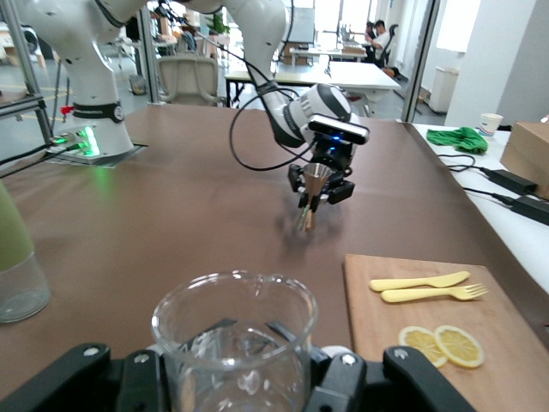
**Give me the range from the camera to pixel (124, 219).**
0.669 metres

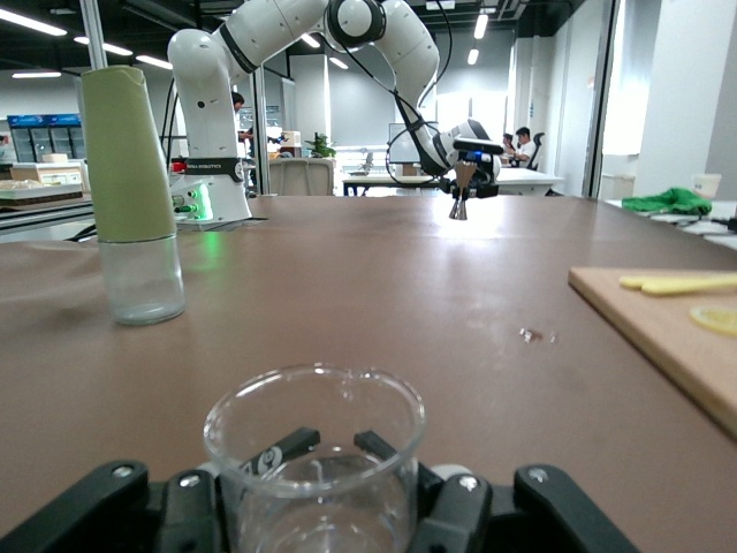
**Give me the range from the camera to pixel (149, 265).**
0.427 metres

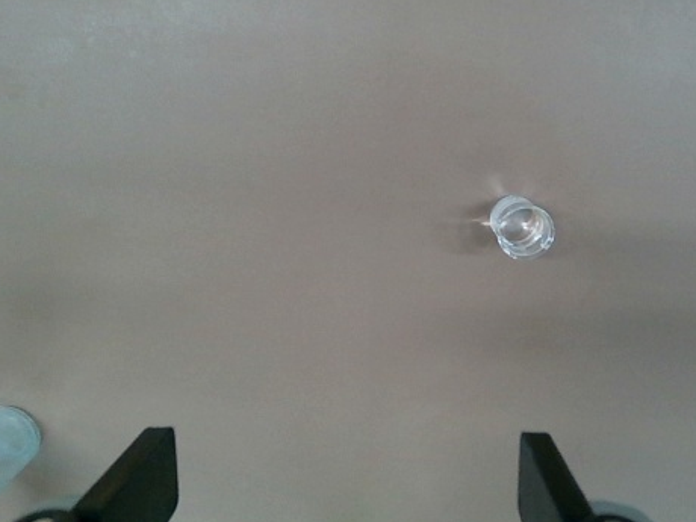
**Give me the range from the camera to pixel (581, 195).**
0.534 metres

